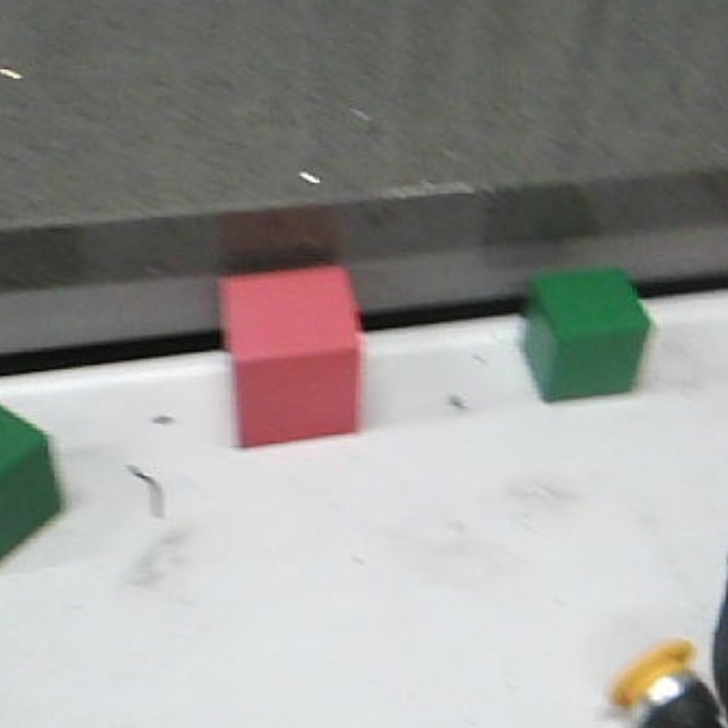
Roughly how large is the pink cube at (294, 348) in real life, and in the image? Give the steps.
Physical size ≈ 8.0 cm
Edge pixels: (284, 272), (307, 438)
Size in pixels = sqrt((307 - 284)^2 + (438 - 272)^2) = 168 px
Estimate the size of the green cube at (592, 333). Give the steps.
Physical size ≈ 6.2 cm
Edge pixels: (525, 339), (649, 328)
Size in pixels = sqrt((649 - 525)^2 + (339 - 328)^2) = 124 px
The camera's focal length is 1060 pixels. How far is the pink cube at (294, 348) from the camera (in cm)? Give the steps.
Distance from the camera = focal length * physical size / size in pixels = 1060 * 8.0 / 168 = 50.5 cm
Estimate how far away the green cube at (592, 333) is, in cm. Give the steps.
Distance from the camera = focal length * physical size / size in pixels = 1060 * 6.2 / 124 = 53.0 cm
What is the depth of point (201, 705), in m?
0.41
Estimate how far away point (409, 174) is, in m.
0.53
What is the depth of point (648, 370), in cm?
55.6
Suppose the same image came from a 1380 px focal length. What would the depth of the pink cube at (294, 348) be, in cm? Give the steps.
Distance from the camera = focal length * physical size / size in pixels = 1380 * 8.0 / 168 = 65.7 cm
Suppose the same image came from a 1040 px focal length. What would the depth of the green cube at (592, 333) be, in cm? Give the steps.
Distance from the camera = focal length * physical size / size in pixels = 1040 * 6.2 / 124 = 52.0 cm
